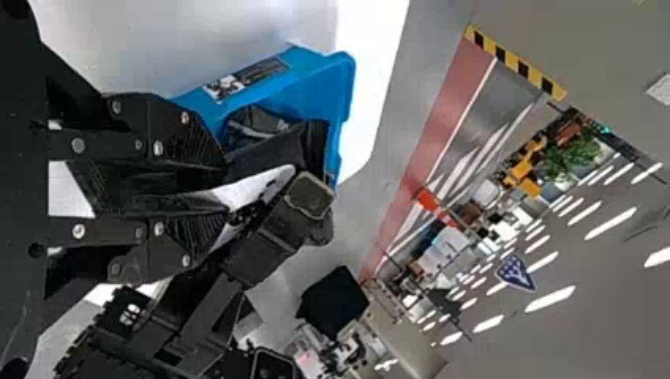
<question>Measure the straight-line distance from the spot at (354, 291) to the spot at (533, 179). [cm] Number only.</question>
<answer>703.4</answer>
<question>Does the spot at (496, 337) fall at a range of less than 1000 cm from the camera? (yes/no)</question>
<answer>Yes</answer>
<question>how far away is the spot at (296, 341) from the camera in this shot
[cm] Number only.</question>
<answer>595.6</answer>
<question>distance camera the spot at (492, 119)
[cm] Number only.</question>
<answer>474.0</answer>
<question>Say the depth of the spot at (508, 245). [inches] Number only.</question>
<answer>348.9</answer>
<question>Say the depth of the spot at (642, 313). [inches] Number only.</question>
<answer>135.9</answer>
